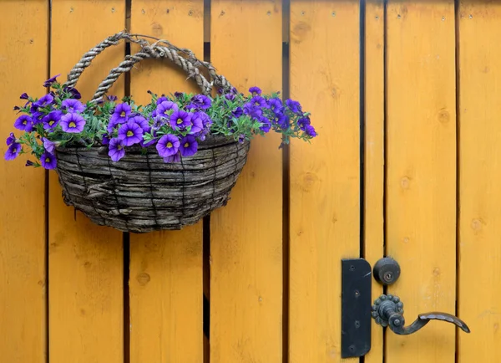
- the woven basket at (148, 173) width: 267 mm
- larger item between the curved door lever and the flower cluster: the flower cluster
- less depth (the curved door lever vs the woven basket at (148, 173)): the woven basket
